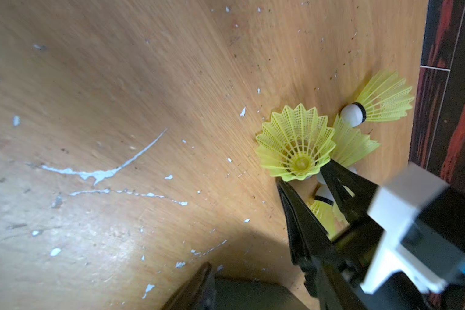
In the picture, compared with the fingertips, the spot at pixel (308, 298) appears lower.
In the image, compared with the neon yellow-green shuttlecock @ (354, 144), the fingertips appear lower.
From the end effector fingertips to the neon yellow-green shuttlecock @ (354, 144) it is 20 centimetres.
